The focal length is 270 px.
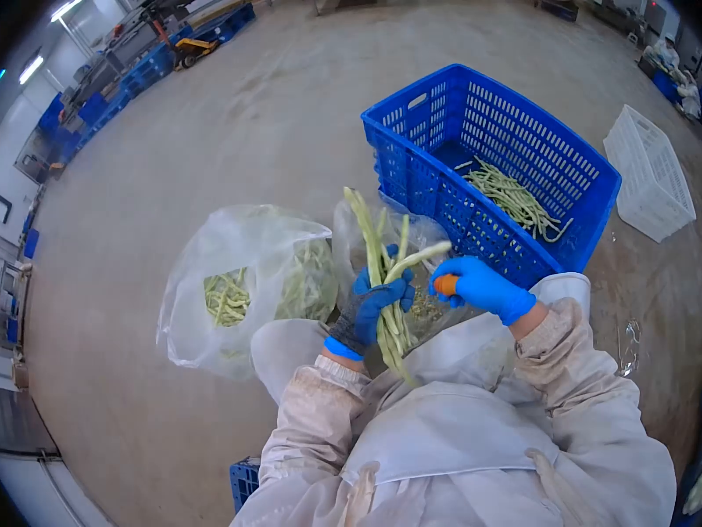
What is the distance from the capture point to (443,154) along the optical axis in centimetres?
106.8

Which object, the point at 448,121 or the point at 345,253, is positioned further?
the point at 448,121

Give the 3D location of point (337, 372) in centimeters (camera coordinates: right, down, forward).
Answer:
(-1.9, 15.0, 35.2)

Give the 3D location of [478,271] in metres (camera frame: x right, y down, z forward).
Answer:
(0.162, 0.009, 0.318)

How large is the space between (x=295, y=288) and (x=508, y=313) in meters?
0.504

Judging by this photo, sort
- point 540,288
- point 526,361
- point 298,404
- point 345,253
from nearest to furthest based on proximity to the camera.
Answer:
point 526,361, point 298,404, point 540,288, point 345,253

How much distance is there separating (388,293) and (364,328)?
0.059m

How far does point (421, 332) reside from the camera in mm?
781

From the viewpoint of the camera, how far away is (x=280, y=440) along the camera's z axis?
0.291m

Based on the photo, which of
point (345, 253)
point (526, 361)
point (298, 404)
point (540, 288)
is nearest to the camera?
point (526, 361)

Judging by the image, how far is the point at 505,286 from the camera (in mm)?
296

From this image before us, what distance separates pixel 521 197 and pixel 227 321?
1.127 m

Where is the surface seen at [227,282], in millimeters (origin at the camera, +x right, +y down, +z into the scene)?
(-377, 53, 764)

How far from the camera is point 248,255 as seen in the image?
637 millimetres

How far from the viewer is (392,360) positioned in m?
0.397

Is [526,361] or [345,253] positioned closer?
[526,361]

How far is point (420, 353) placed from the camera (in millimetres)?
624

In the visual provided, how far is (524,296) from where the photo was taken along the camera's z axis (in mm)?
281

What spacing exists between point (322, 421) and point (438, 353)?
0.397m

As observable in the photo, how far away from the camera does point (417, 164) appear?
2.137ft

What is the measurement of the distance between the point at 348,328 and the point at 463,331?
1.189 ft

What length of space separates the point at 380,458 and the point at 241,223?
2.072 feet
